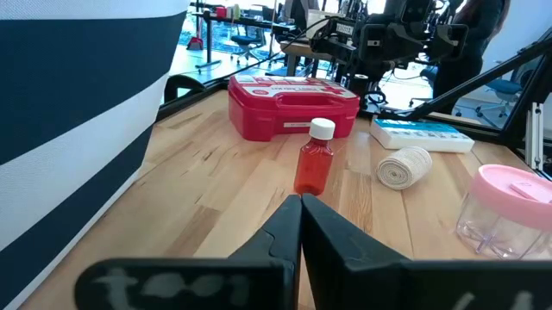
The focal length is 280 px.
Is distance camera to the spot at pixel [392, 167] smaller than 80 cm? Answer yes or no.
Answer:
Yes
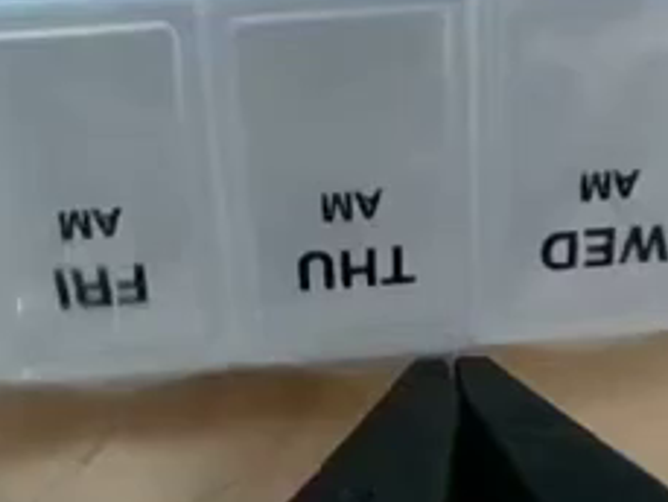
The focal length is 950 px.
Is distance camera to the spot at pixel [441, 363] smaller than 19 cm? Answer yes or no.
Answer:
Yes
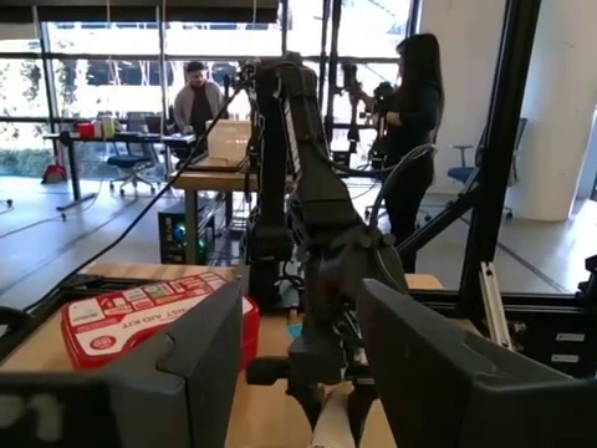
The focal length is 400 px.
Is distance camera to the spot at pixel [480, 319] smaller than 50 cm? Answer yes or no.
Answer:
No
